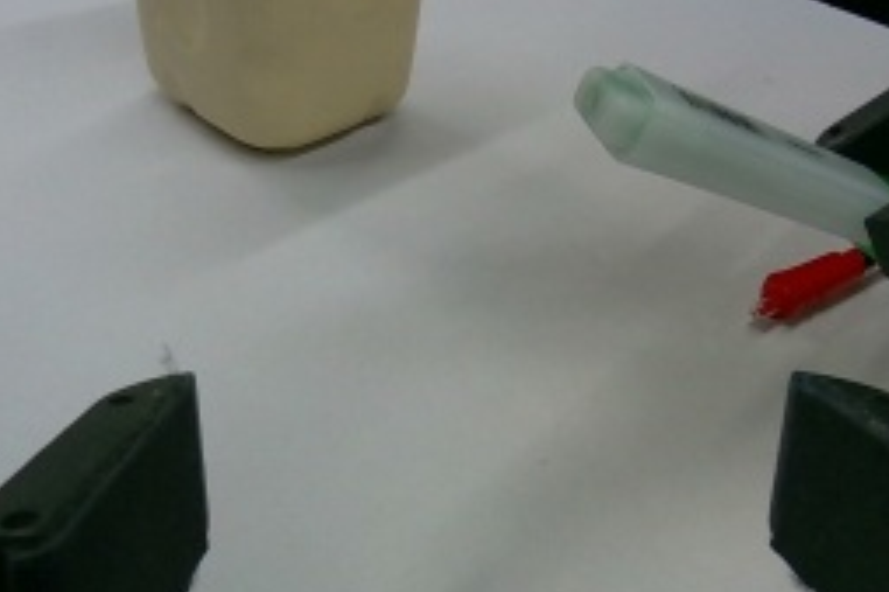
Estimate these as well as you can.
The z-distance from the camera to the beige cup is 23.7 centimetres.
The highlighter has a width of 1.7 centimetres.
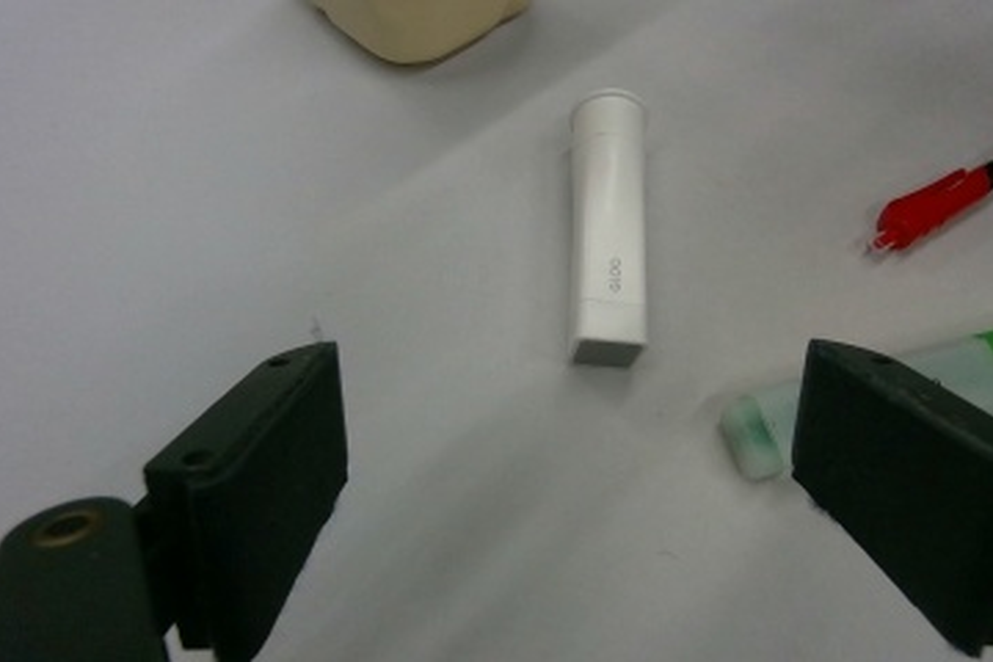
The z-distance from the camera to the white glue tube near [608, 326] is 16.1 centimetres.
The white glue tube near [608, 326] has a width of 2.0 centimetres.
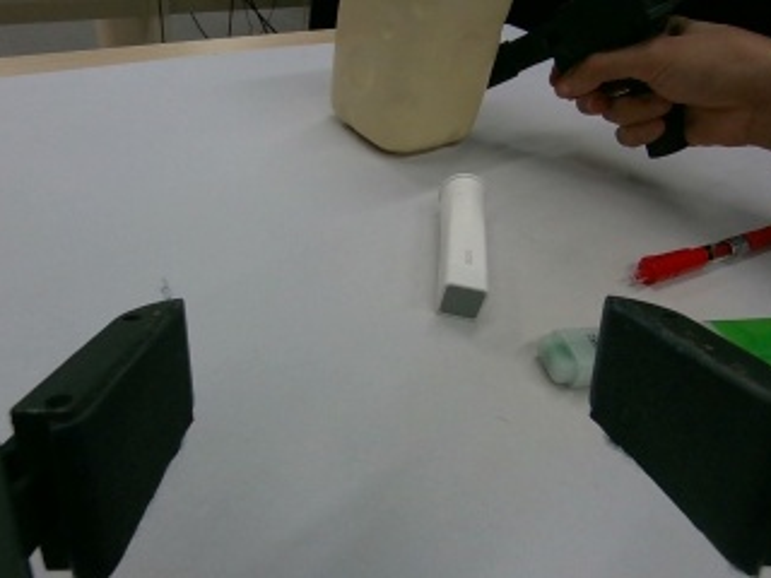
The z-distance from the camera to the white glue tube near [463, 227] is 25.4 centimetres.
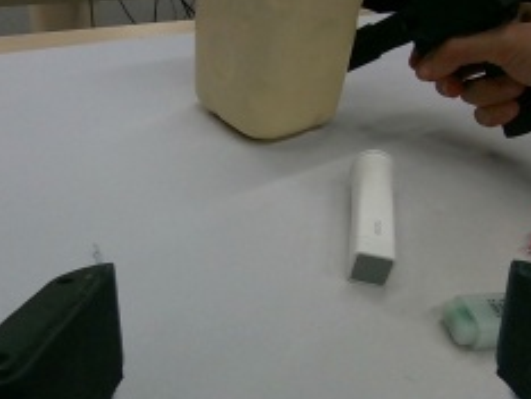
The z-distance from the camera to the green marker is 21.2 centimetres.
